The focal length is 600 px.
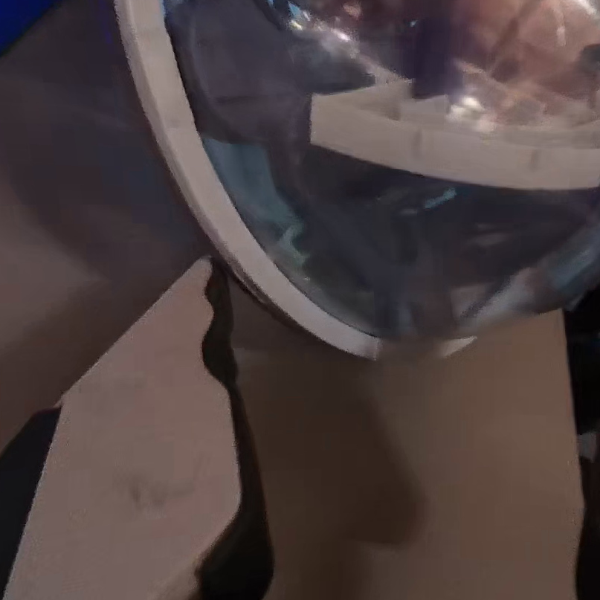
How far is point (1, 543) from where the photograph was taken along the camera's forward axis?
3.04 inches

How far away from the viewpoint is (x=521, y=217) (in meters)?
0.103

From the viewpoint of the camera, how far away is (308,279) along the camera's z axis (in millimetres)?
114

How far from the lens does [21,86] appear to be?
0.222 meters

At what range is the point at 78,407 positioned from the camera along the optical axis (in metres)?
0.096

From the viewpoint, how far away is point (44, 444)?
0.091m

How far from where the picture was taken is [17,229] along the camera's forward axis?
0.190 m

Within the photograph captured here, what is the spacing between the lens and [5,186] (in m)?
0.198

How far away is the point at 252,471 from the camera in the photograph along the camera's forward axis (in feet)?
0.263
